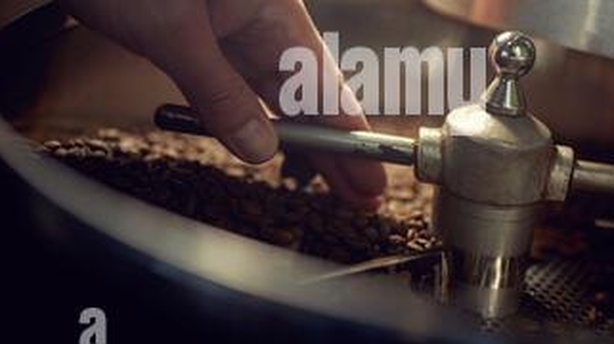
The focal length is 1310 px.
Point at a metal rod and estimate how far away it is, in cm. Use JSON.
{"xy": [307, 136], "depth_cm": 47.5}
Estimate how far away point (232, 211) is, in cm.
52.2
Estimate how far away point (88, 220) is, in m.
0.43
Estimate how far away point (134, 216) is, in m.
0.43
